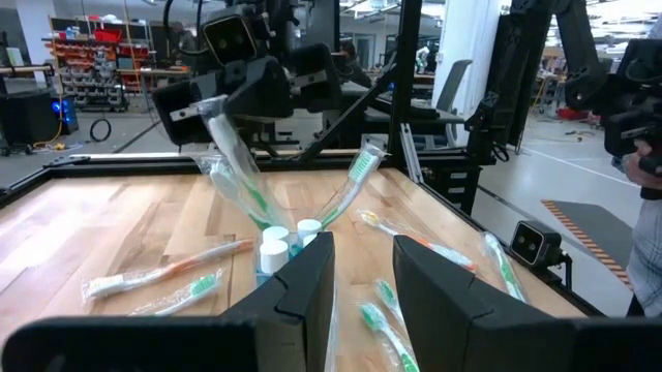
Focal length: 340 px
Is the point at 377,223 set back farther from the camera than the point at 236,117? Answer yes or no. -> Yes.
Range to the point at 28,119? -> 127.7 in.
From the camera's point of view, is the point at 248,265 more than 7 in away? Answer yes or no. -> Yes.
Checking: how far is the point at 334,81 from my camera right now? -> 13.1 in.
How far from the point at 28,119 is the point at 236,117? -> 165.1 in.
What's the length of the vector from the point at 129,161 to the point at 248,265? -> 18.2 in.
